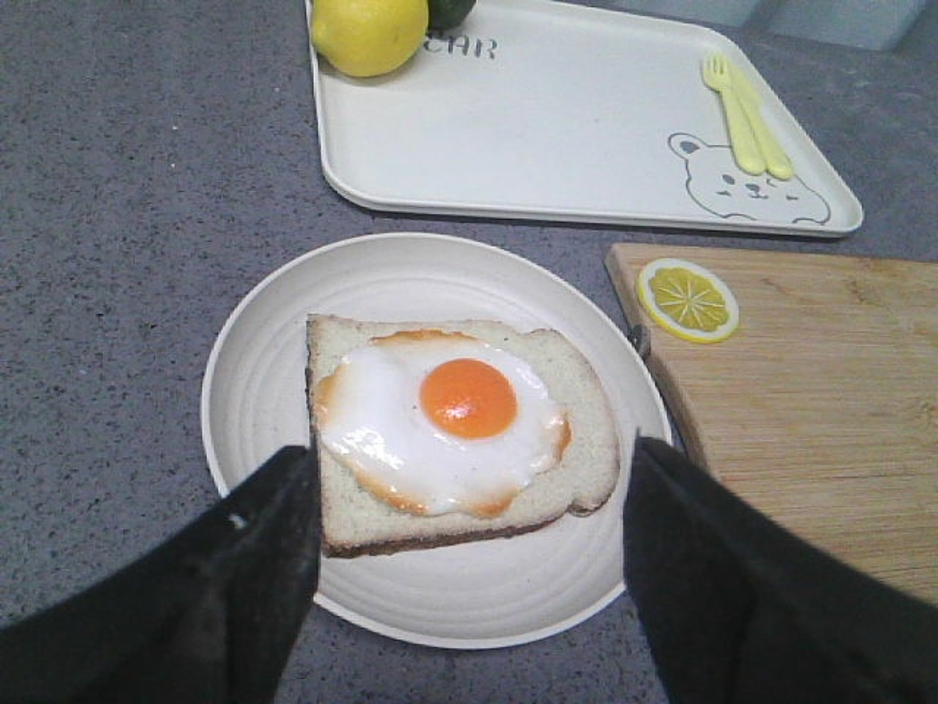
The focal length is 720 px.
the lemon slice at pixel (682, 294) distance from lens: 39.4cm
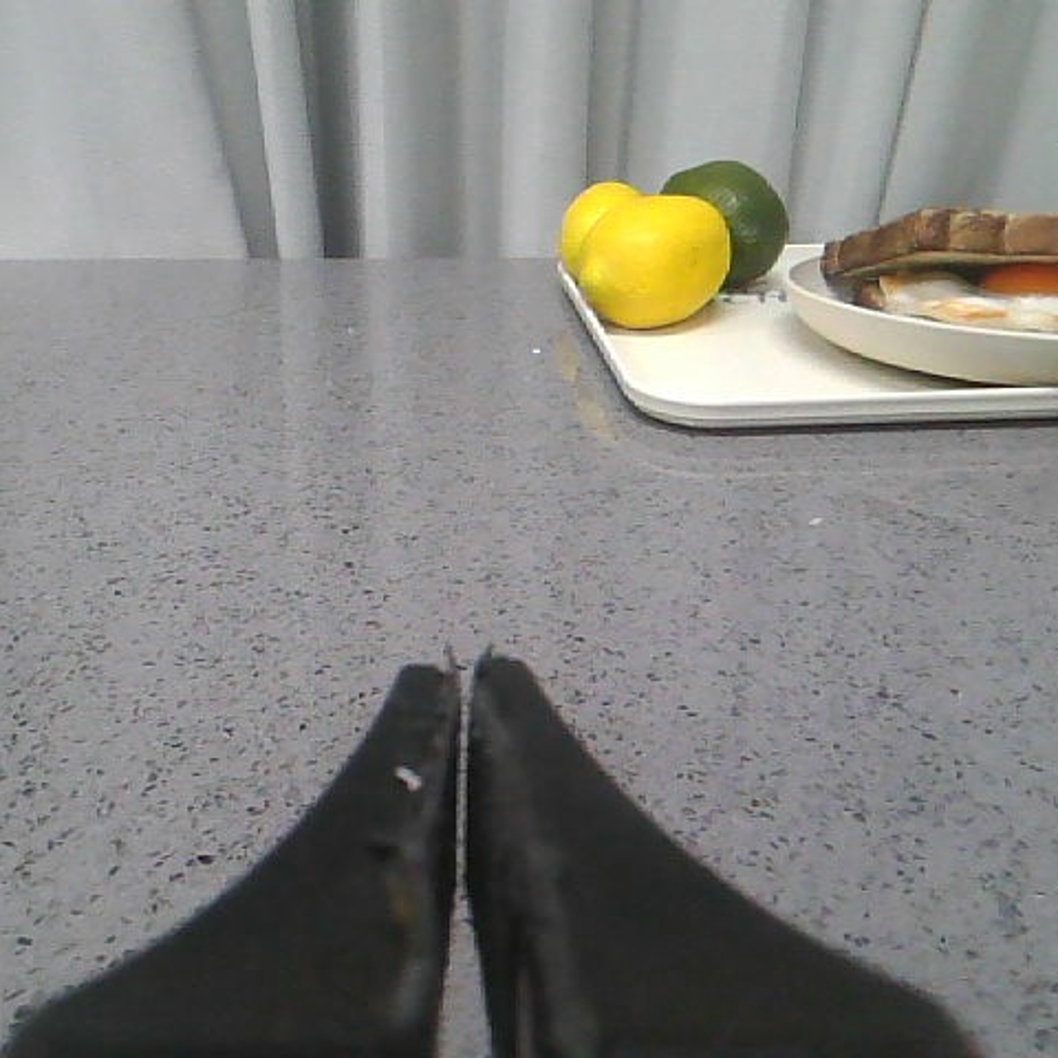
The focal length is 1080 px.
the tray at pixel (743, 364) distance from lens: 48.3cm
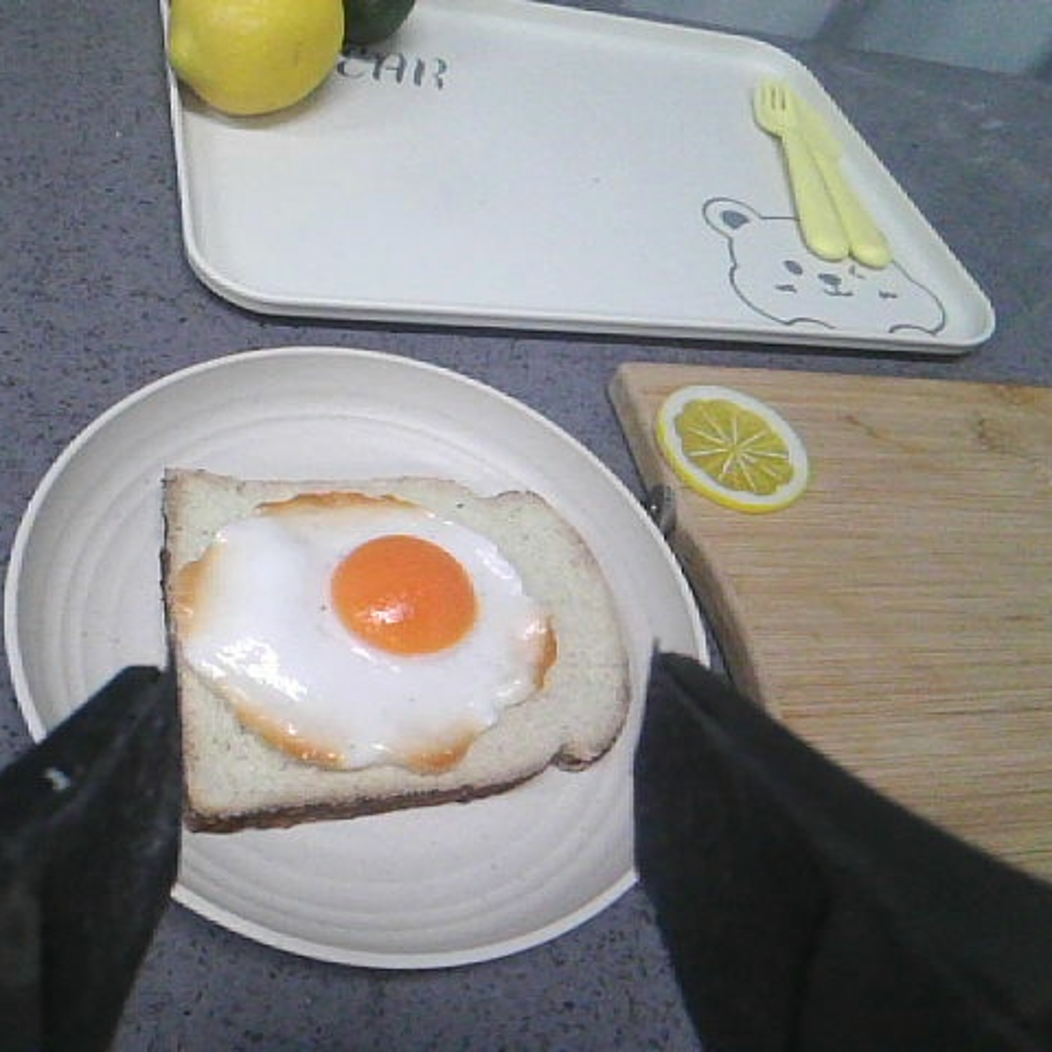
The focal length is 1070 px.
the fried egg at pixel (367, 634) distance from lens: 29.4cm
